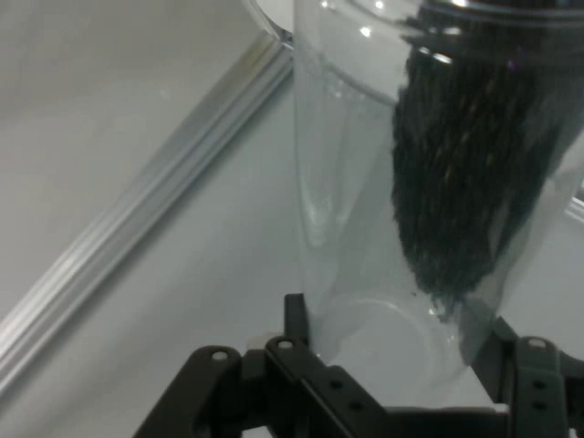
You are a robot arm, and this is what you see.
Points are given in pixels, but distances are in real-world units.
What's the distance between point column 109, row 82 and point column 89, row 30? 16.4 centimeters.
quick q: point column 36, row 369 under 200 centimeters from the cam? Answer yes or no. Yes.
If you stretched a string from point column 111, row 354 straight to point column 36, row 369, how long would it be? 16.2 centimeters.
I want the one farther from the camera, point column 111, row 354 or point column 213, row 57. Point column 213, row 57.
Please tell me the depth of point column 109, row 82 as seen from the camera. 112.7 centimeters.
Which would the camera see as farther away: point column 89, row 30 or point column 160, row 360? Point column 89, row 30.
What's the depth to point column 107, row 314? 92.0 centimeters.
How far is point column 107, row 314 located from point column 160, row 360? 15.4 centimeters.
